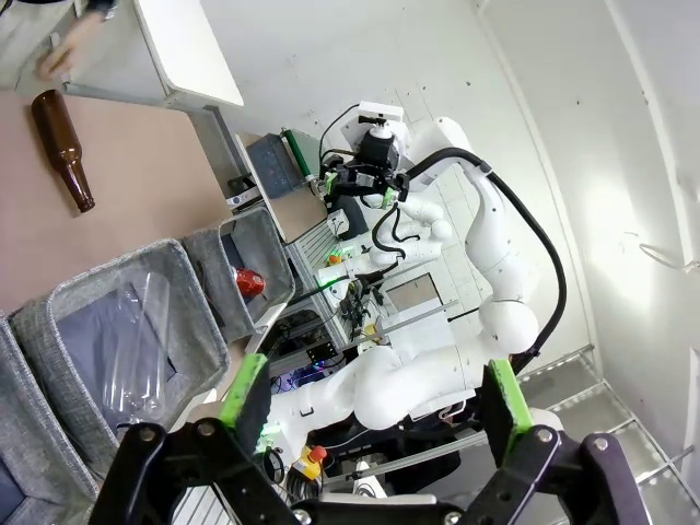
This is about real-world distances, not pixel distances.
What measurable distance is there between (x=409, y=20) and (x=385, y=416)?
2.83 metres

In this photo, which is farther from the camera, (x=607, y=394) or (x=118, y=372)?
(x=607, y=394)

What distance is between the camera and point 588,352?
345.1 centimetres

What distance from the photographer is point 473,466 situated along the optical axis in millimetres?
2910

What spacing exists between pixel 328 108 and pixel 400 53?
703mm

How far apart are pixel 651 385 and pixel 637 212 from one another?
4.952 feet

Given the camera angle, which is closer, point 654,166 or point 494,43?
point 654,166

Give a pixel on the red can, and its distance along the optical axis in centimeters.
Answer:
[252, 282], 85.1 centimeters

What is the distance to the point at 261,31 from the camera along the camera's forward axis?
254.1 cm

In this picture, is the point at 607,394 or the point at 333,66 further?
the point at 607,394

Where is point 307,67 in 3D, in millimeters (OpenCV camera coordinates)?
(-318, -1512, 2718)

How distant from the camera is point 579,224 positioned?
9.443ft

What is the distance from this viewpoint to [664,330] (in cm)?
218.9

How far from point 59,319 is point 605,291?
3492mm

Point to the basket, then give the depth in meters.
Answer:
[270,249], 0.950 meters

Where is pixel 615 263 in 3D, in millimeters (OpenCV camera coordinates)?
(2032, -41, 2576)

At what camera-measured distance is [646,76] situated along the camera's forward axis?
152.6cm

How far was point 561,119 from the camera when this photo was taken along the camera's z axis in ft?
8.18

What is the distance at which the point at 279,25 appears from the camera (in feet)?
8.31
